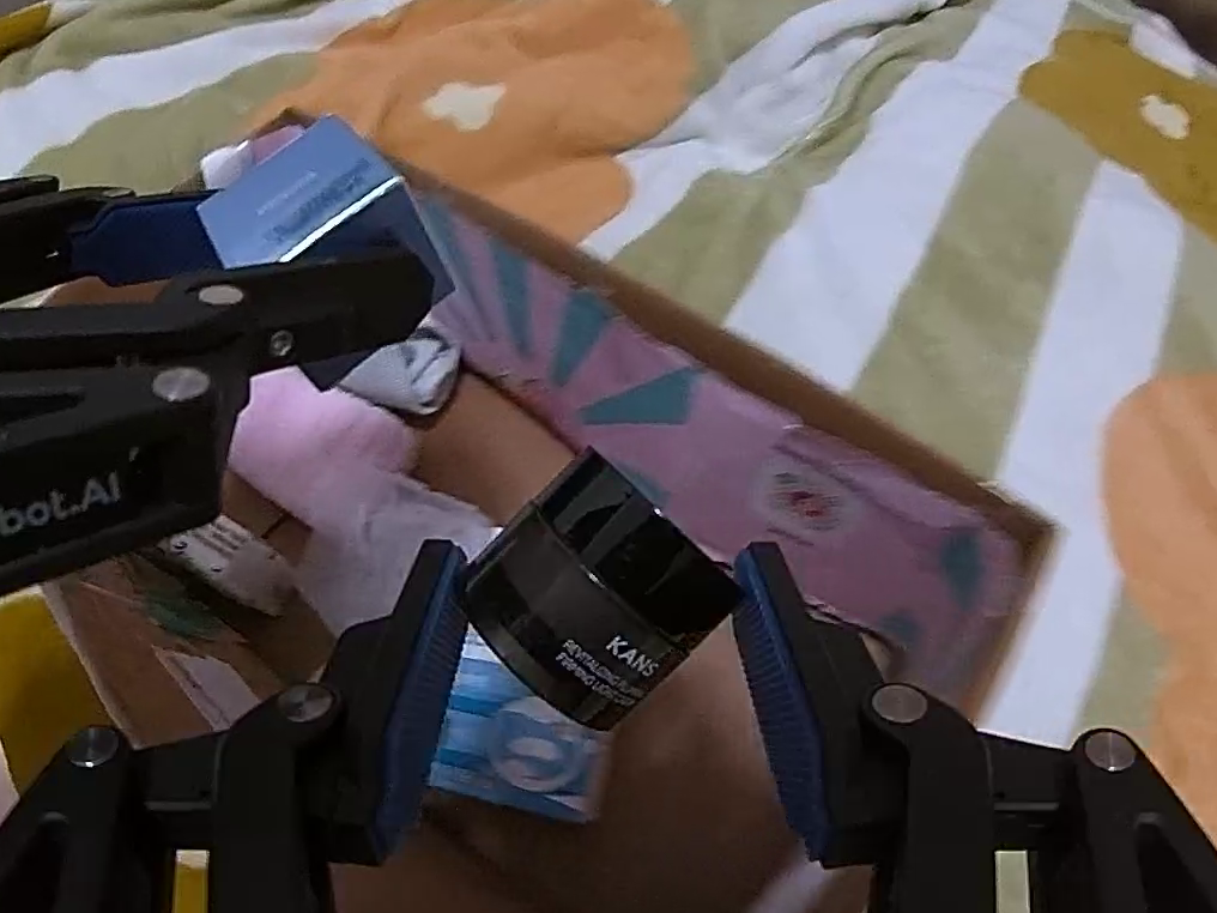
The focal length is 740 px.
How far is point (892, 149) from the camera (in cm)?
39.6
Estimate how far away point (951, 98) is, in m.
0.41
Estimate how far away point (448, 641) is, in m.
0.10
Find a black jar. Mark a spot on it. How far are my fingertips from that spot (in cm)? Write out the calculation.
Where the fingertips would meet: at (598, 580), depth ≈ 12.9 cm
Black jar: at (607, 597), depth ≈ 9.9 cm
Ahead = object depth − fingertip depth = 9.9 − 12.9 = -3.0 cm
Right of the fingertips ≈ 0.1 cm
Down from the fingertips ≈ -0.6 cm
Distance = √(ahead² + right² + down²) = √((-3.0)² + 0.1² + (-0.6)²) = 3.1 cm
